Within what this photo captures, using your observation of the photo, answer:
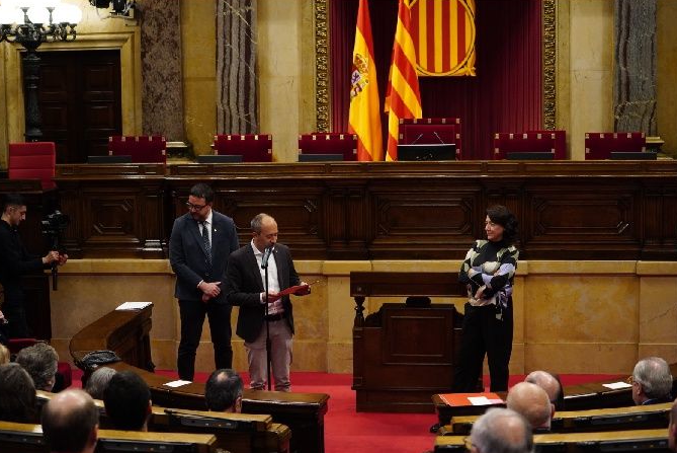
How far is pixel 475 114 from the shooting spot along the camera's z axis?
1256 cm

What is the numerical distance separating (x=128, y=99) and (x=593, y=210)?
6.23 m

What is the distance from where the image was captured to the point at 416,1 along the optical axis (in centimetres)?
1230

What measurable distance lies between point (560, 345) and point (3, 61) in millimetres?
7664

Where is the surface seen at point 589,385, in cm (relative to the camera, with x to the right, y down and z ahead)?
(125, 79, 533)

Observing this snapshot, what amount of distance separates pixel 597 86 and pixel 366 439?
6.51 meters

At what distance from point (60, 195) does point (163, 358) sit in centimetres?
148

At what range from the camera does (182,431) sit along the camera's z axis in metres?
4.29

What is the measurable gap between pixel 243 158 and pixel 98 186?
1.85 m

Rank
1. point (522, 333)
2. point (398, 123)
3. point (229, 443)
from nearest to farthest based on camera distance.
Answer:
point (229, 443) → point (522, 333) → point (398, 123)

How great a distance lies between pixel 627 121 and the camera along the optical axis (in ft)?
37.3

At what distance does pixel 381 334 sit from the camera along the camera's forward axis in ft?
22.4

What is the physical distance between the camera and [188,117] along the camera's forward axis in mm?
11873

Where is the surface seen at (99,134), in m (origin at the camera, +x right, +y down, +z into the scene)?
(-2.77, -1.07, 12.46)

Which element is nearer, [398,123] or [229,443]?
[229,443]

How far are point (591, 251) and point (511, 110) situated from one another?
15.3ft

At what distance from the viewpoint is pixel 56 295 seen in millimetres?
8181

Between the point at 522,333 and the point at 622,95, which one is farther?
the point at 622,95

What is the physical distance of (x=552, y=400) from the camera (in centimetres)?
454

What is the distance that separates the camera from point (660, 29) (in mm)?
11481

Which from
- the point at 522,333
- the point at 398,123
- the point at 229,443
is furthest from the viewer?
the point at 398,123

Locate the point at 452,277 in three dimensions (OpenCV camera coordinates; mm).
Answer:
(722, 319, 6775)
